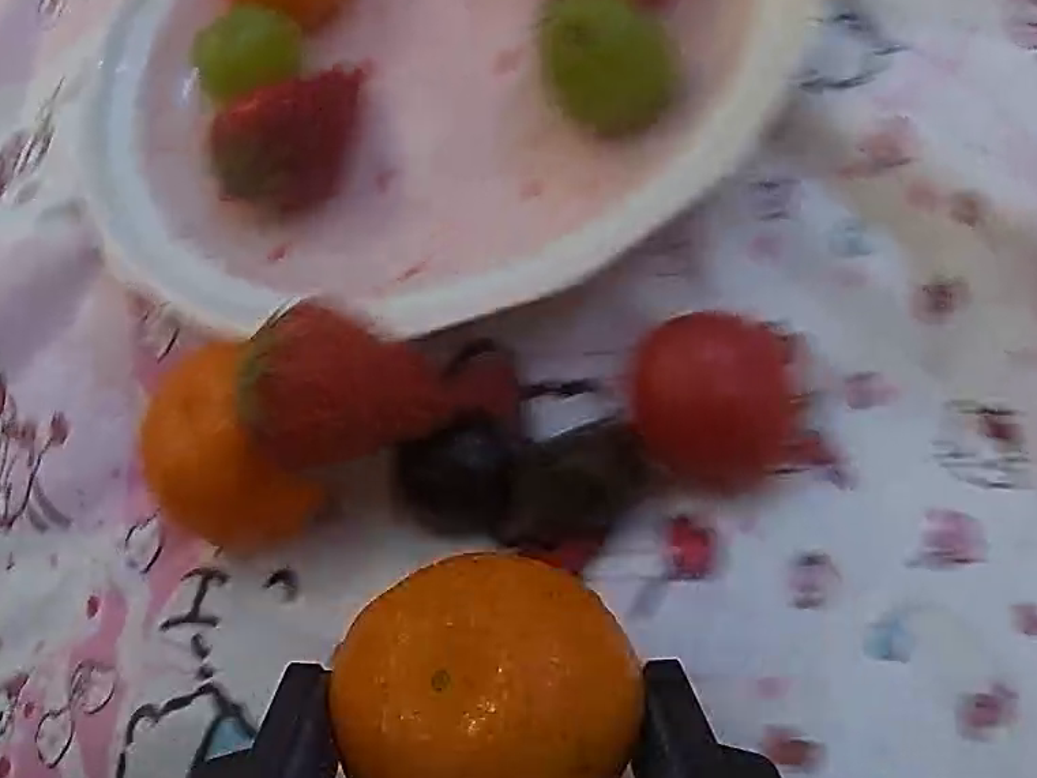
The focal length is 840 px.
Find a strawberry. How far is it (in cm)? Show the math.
Location: (329, 383)
Edge pixels: (242, 421), (411, 346)
Apparent size = √((411 - 242)² + (421 - 346)²) = 185 px
Real size ≈ 3.3 cm
Distance = focal length × real size / apparent size = 840 × 3.3 / 185 = 15.0 cm
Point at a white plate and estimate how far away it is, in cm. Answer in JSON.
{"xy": [737, 112], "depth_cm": 15.1}
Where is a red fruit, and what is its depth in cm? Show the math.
Location: (716, 397)
Edge pixels: (706, 312), (724, 491)
Apparent size = √((724 - 706)² + (491 - 312)²) = 180 px
Real size ≈ 3.2 cm
Distance = focal length × real size / apparent size = 840 × 3.2 / 180 = 14.9 cm
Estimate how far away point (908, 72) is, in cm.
15.0
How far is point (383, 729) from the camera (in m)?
0.103
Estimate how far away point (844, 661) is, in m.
0.134
